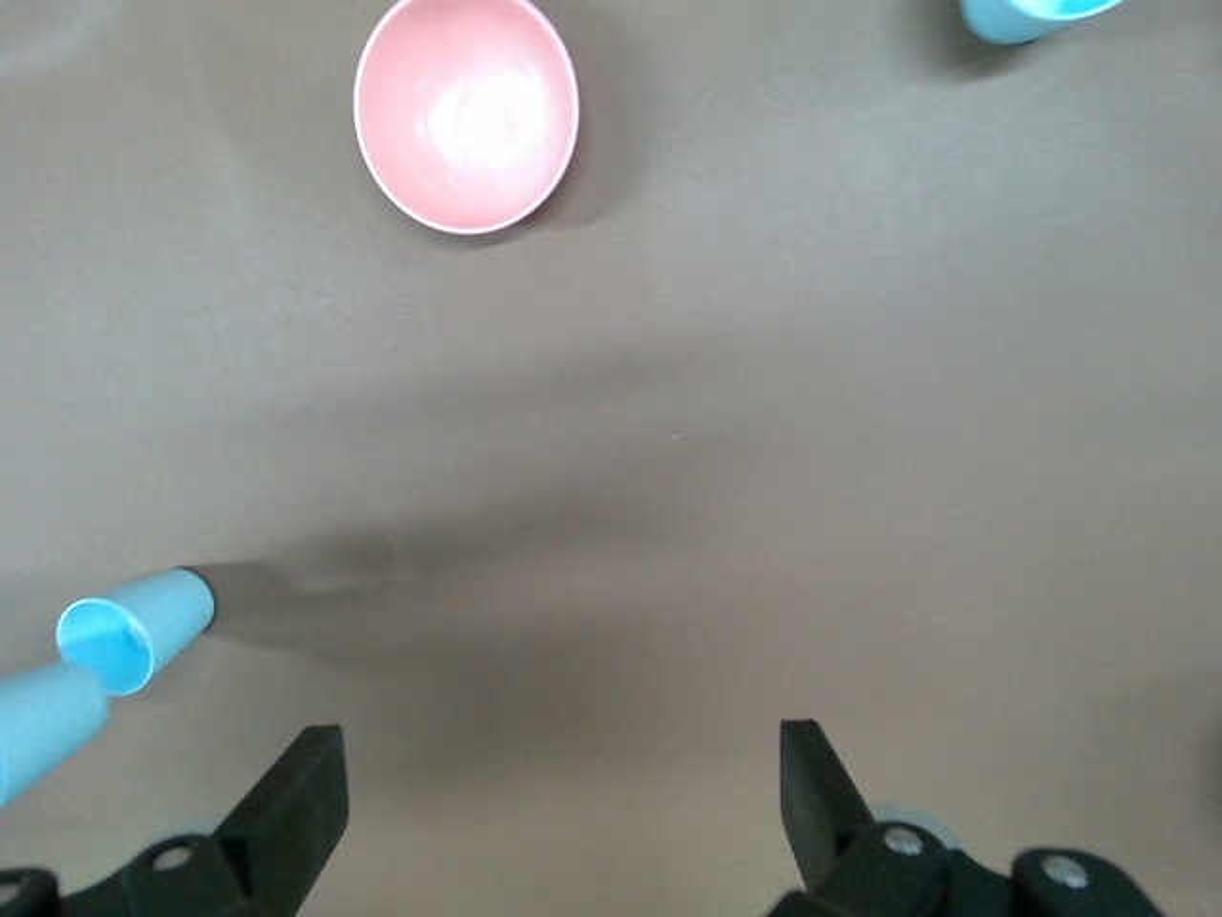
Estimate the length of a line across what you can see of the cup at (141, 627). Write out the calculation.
Real span ≈ 6.4 cm
Edge pixels: (108, 592), (170, 658)
Apparent span = √((170 − 108)² + (658 − 592)²) = 91 px
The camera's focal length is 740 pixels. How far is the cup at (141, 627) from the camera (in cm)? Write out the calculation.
Distance = focal length × real span / apparent span = 740 × 6.4 / 91 = 52.0 cm
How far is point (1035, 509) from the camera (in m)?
0.472
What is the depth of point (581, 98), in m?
0.453
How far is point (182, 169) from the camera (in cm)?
50.8
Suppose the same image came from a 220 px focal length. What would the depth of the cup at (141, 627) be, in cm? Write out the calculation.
Distance = focal length × real span / apparent span = 220 × 6.4 / 91 = 15.5 cm
